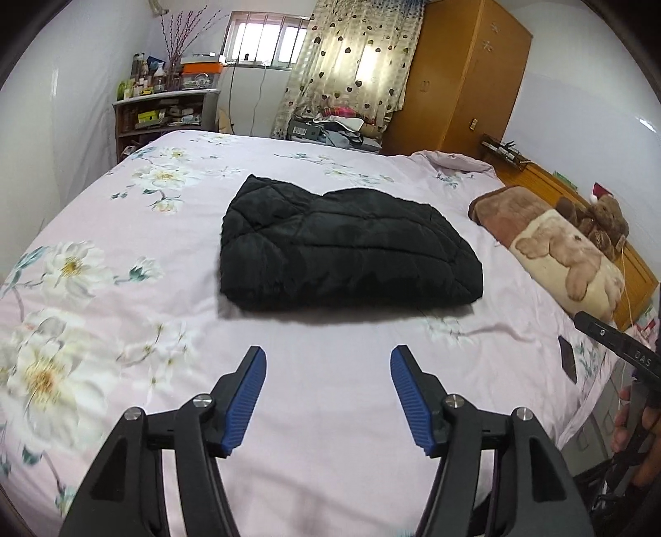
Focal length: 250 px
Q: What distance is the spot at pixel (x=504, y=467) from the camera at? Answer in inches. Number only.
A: 2.0
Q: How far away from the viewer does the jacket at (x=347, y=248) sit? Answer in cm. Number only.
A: 37.4
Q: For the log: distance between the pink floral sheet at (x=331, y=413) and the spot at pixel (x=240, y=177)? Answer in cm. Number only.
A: 64.3
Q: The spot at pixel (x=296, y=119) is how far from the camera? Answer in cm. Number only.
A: 159.8
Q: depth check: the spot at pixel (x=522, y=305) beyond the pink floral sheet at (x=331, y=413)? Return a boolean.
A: true
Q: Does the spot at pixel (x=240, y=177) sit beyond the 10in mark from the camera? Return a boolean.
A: true
